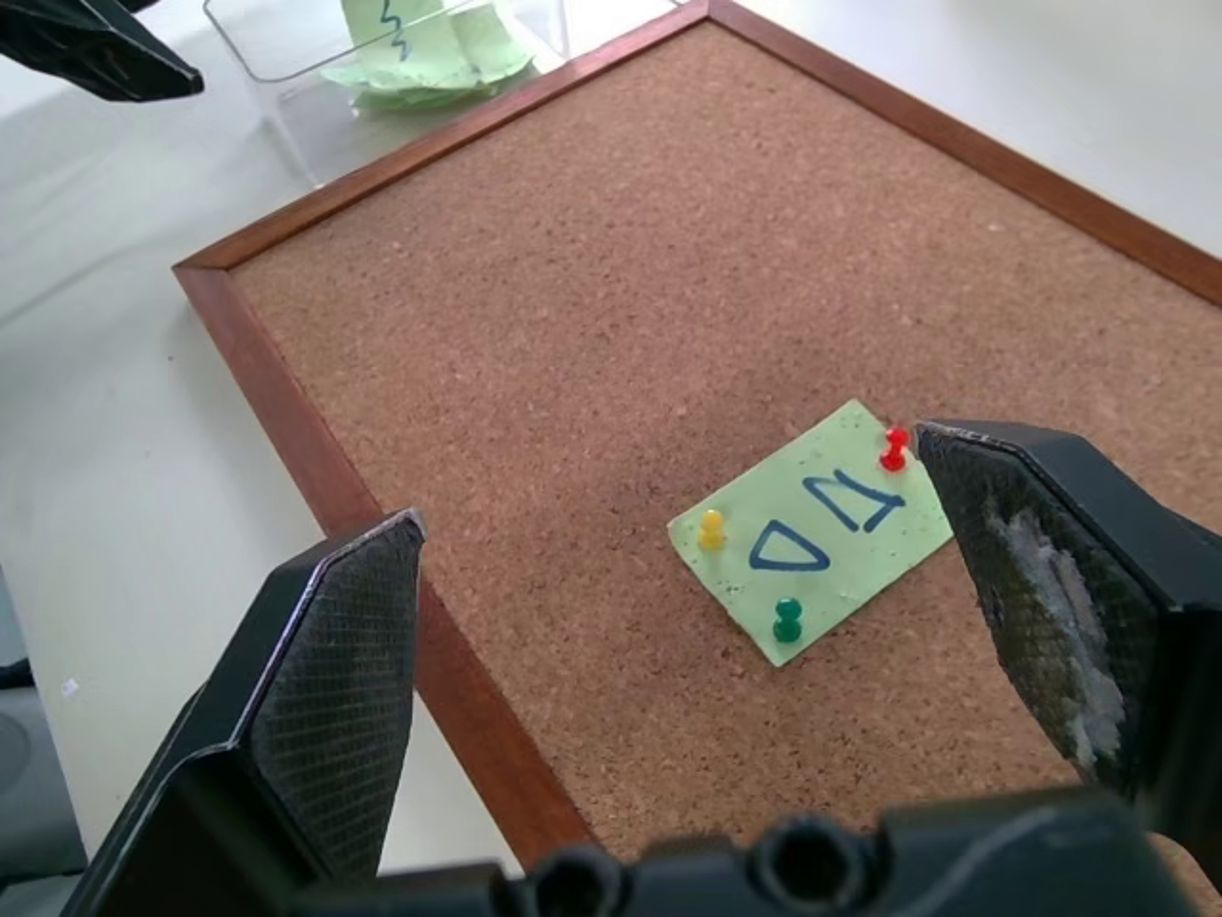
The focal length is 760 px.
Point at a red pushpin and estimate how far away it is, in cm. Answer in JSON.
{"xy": [892, 447], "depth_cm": 23.2}
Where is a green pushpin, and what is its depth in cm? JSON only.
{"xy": [787, 616], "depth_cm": 20.6}
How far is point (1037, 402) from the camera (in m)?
0.241
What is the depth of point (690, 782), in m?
0.188
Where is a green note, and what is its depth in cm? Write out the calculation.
Position in the image: (810, 530)
Endpoints: (763, 461), (867, 600)
Apparent span = √((867 − 763)² + (600 − 461)²) = 174 px
Physical span ≈ 5.2 cm
Depth = focal length × physical span ÷ apparent span = 760 × 5.2 ÷ 174 = 22.7 cm
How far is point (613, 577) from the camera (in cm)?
21.9
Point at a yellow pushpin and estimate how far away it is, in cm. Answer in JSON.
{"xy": [713, 530], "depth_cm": 22.1}
